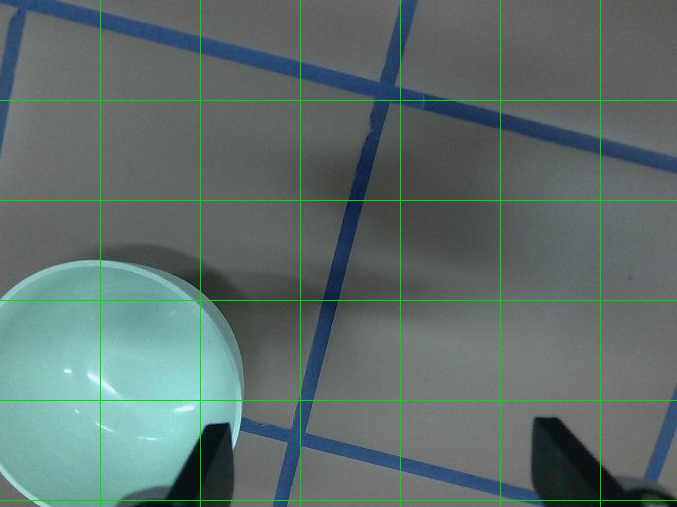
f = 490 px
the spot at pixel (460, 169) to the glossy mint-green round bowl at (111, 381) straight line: 10.3 inches
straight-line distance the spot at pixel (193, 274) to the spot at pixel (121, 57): 5.6 inches
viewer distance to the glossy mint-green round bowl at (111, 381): 12.6 inches
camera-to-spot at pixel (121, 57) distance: 12.0 inches
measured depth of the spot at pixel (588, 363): 12.4 inches
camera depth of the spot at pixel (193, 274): 12.6 inches
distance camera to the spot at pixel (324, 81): 11.9 inches
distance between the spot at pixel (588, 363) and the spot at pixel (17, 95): 15.8 inches
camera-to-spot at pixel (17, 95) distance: 12.2 inches
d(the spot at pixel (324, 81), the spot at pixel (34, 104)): 7.3 inches
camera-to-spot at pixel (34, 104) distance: 12.2 inches
